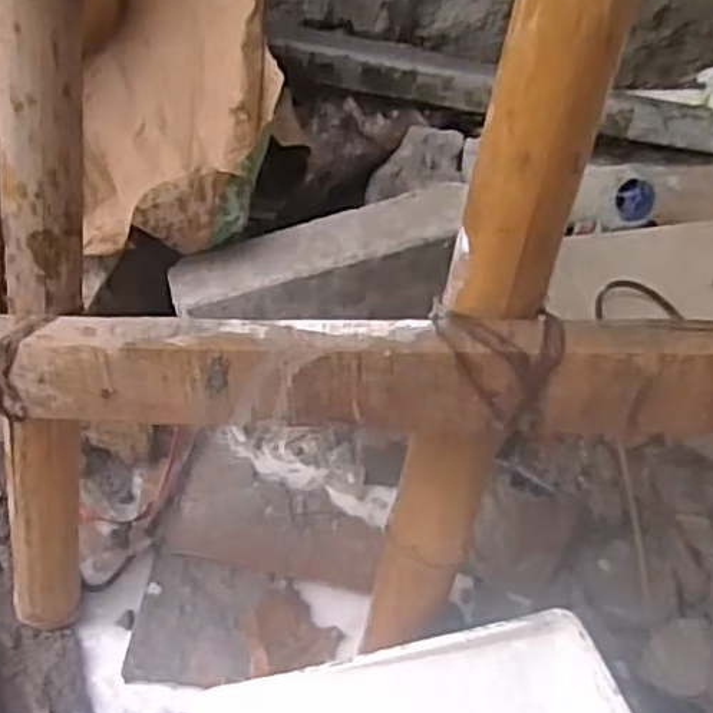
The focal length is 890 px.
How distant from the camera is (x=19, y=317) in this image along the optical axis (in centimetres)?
53.5

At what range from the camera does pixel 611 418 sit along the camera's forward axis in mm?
527

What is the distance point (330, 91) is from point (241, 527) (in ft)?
1.84

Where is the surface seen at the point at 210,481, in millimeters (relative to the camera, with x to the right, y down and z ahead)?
(-138, 118, 820)

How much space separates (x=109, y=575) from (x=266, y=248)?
341 millimetres

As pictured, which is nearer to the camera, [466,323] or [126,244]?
[466,323]

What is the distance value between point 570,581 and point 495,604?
0.07 meters

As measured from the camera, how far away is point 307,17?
112.4 centimetres

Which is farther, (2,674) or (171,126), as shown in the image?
(171,126)

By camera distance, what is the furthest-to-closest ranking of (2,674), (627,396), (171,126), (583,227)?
(583,227)
(171,126)
(2,674)
(627,396)

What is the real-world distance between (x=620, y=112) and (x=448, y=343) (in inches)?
29.22

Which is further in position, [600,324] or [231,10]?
[231,10]

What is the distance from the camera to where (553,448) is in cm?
87.2

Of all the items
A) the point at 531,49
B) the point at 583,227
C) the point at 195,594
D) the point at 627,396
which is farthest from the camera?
the point at 583,227

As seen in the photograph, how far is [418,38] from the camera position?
1.20 metres

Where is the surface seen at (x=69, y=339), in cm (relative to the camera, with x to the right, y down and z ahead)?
(-17.1, -1.0, 51.2)

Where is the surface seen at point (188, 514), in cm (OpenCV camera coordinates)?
(-15.3, 14.4, 78.9)

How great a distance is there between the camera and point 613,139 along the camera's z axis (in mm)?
1200

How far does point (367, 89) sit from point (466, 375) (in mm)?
652

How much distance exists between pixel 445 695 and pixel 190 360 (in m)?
0.31

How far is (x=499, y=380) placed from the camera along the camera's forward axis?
0.51m

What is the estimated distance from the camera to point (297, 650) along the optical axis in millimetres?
722

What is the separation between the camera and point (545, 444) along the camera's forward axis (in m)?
0.87
